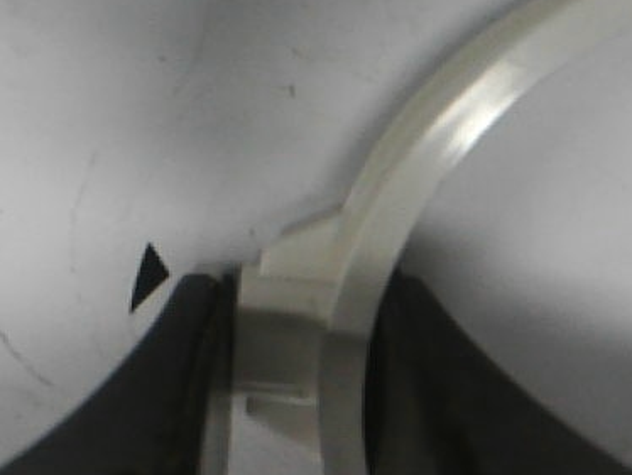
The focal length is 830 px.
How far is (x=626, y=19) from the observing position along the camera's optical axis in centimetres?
11.1

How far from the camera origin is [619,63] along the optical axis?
0.125 meters

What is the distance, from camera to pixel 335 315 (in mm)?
117

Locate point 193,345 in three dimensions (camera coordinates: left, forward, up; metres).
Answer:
(0.015, 0.100, -0.013)

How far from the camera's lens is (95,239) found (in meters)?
0.125

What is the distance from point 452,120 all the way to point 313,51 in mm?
24

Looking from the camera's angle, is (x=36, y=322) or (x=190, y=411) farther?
(x=36, y=322)

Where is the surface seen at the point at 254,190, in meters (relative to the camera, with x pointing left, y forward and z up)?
(0.009, 0.125, 0.007)

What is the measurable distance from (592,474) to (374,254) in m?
0.046

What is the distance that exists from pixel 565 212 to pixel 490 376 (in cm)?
4.4

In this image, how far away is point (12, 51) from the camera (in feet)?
0.385

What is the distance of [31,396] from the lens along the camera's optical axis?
131 mm

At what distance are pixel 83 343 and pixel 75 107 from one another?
36 millimetres

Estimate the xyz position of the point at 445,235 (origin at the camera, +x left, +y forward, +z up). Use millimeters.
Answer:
(-20, 130, 0)

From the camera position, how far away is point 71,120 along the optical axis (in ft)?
0.395

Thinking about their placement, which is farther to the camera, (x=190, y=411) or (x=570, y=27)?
(x=570, y=27)

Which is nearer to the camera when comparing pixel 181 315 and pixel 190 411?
pixel 190 411

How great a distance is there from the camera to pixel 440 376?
9.4 cm

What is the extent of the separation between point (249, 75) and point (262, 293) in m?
0.032

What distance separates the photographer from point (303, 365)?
0.123 meters

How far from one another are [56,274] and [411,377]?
0.059 m
